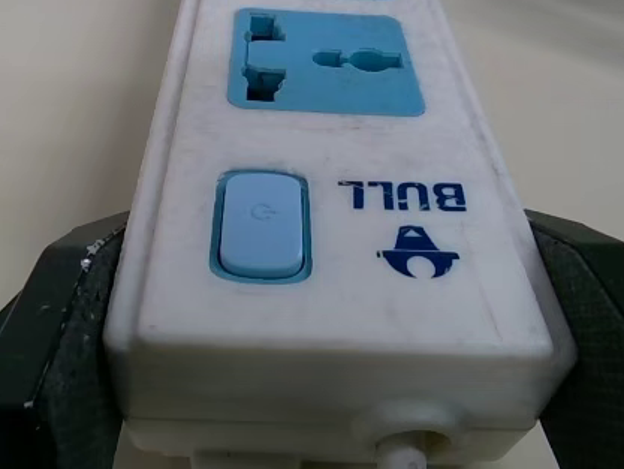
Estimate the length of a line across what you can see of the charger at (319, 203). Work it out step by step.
True size: about 5.6 cm
Edges: (144, 162), (537, 254)
Size in the image = sqrt((537 - 144)^2 + (254 - 162)^2) = 404 px
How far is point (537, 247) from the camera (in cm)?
7.9
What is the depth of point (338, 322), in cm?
6.9
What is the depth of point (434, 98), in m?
0.101
